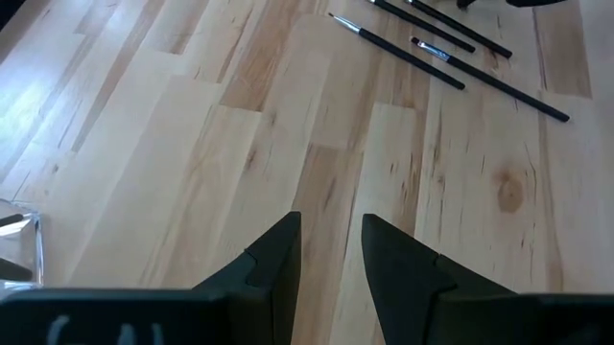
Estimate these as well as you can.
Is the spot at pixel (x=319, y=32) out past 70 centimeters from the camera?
No
